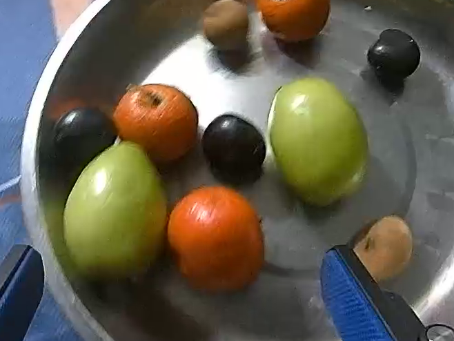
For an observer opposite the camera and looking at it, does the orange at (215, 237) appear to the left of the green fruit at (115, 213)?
yes

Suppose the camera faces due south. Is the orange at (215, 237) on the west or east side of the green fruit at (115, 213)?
west

